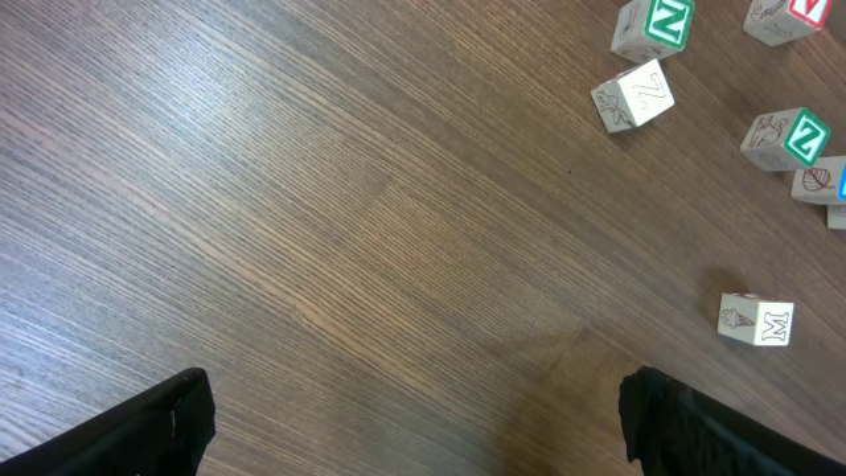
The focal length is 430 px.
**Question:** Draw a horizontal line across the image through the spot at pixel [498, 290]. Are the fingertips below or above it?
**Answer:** In the image, the fingertips are below the spot at pixel [498, 290].

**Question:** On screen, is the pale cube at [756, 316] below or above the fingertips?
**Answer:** In the frame, the pale cube at [756, 316] is above the fingertips.

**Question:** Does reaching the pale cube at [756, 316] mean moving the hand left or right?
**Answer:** For the pale cube at [756, 316], it's right.

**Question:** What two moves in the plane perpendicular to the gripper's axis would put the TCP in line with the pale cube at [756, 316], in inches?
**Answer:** You'd move 8.8 inches to the right and 3.9 inches down.

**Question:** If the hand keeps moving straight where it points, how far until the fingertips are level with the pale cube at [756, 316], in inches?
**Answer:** The pale cube at [756, 316]: 6.4 inches.

